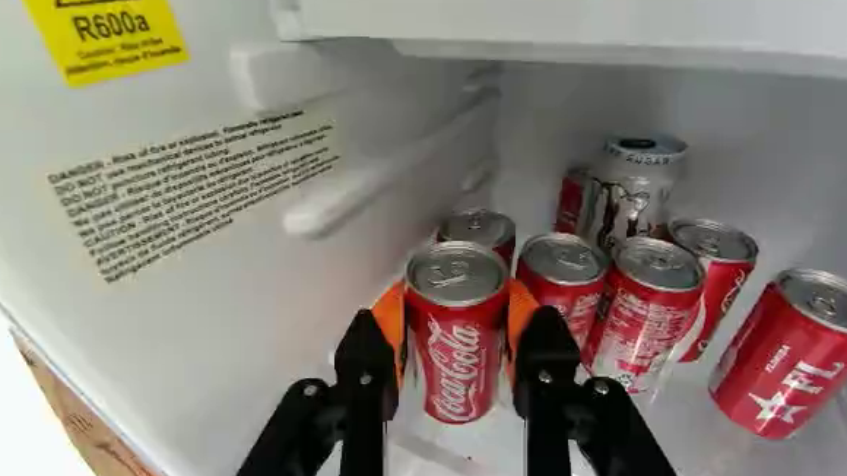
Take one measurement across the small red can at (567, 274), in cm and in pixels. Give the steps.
Real size ≈ 6.1 cm
Edge pixels: (533, 236), (597, 306)
Apparent size = √((597 - 533)² + (306 - 236)²) = 95 px
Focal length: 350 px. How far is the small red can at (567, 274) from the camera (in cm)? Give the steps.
Distance = focal length · real size / apparent size = 350 · 6.1 / 95 = 22.5 cm
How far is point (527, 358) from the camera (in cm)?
13.3
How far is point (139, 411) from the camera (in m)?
0.11
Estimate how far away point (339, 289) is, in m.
0.18
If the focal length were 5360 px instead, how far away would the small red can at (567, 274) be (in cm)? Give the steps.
Distance = focal length · real size / apparent size = 5360 · 6.1 / 95 = 344.2 cm
